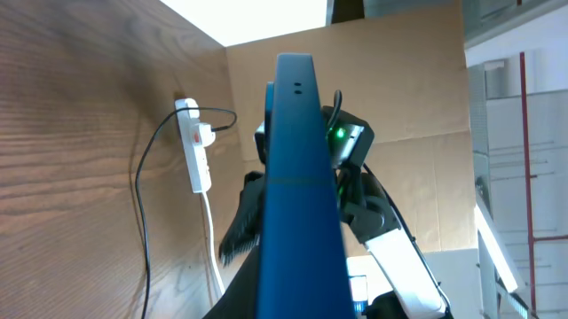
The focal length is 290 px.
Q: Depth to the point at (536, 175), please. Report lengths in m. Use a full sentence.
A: In this image, the depth of the point at (536, 175) is roughly 2.54 m.
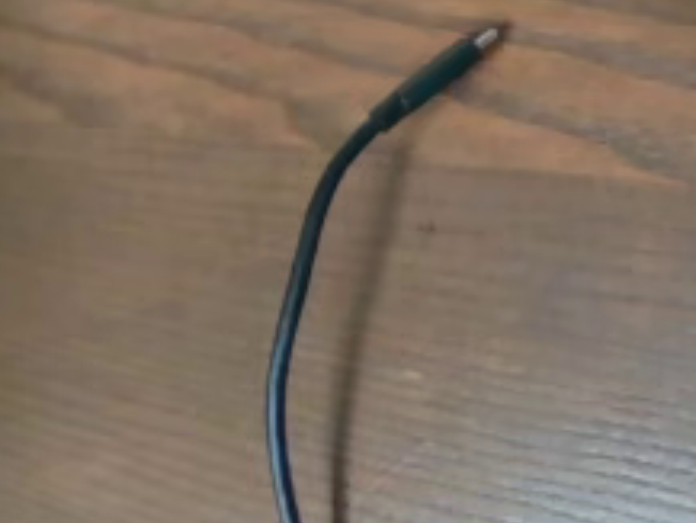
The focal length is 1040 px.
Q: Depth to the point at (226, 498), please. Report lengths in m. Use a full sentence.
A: In this image, the depth of the point at (226, 498) is roughly 0.28 m.
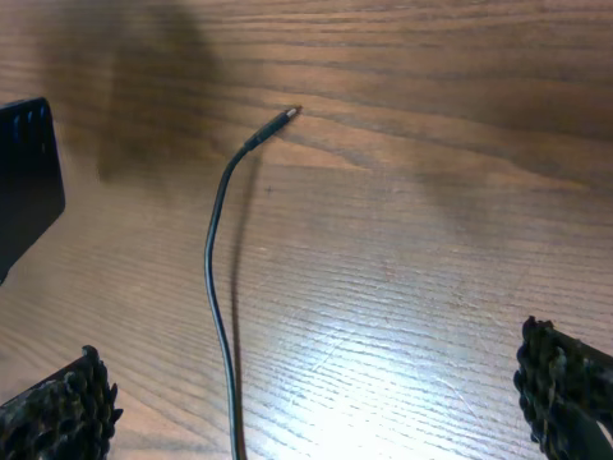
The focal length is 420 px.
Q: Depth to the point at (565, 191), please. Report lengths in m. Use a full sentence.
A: In this image, the depth of the point at (565, 191) is roughly 0.19 m.
